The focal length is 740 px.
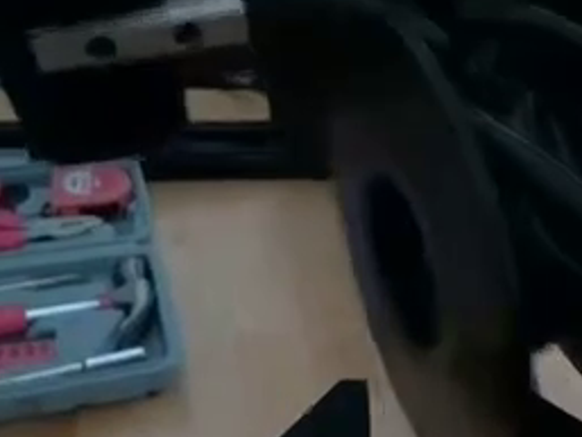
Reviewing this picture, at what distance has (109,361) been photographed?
0.412 metres

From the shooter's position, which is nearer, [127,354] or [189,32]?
[189,32]

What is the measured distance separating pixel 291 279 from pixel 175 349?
4.80 inches

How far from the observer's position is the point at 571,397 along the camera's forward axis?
42.3 centimetres

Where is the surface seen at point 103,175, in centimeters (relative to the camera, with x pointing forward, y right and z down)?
(57.9, -14.1, -3.1)

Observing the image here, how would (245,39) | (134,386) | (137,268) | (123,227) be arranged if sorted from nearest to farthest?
(245,39) < (134,386) < (137,268) < (123,227)

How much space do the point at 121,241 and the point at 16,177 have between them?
0.127 meters

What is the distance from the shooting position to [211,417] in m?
0.408

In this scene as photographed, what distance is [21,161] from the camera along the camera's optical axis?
0.602 meters

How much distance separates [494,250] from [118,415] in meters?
0.354

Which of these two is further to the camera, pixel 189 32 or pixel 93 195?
pixel 93 195

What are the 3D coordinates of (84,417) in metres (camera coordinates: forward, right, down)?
(0.406, -0.112, 0.110)

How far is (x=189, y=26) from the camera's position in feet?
0.596

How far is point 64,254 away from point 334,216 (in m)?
0.206

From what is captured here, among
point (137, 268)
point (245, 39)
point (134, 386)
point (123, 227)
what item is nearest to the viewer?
point (245, 39)

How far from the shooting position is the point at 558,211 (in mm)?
93

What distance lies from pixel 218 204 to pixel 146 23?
419 mm

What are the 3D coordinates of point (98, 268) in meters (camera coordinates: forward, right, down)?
(0.493, -0.125, 0.034)

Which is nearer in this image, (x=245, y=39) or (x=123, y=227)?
(x=245, y=39)

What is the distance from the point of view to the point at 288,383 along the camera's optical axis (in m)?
0.431

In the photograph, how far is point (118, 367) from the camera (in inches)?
16.09

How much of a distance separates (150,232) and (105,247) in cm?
3.4

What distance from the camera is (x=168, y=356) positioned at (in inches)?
16.22
